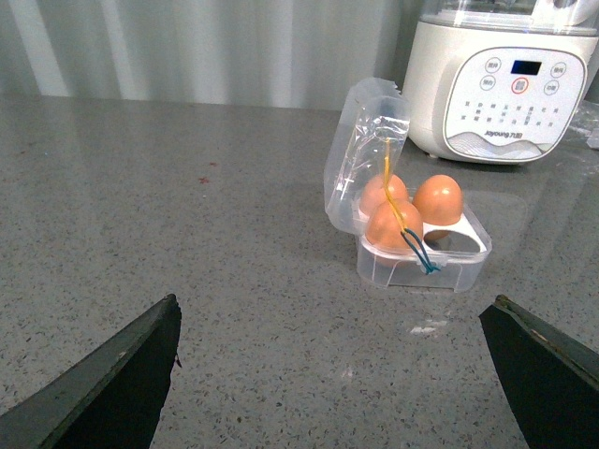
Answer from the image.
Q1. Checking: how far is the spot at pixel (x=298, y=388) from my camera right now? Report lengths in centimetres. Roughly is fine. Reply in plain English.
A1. The depth of the spot at pixel (x=298, y=388) is 20 cm.

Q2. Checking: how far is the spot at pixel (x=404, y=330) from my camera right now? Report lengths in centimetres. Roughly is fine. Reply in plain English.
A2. The depth of the spot at pixel (x=404, y=330) is 24 cm.

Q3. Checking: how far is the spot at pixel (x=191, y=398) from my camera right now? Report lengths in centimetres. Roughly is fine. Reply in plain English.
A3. The depth of the spot at pixel (x=191, y=398) is 20 cm.

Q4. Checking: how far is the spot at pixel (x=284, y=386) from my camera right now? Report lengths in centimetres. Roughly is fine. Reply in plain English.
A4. The depth of the spot at pixel (x=284, y=386) is 21 cm.

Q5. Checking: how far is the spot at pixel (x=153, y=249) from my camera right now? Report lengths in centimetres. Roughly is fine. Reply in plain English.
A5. The depth of the spot at pixel (x=153, y=249) is 31 cm.

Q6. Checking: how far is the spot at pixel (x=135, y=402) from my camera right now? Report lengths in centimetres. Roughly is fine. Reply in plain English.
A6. The depth of the spot at pixel (x=135, y=402) is 8 cm.

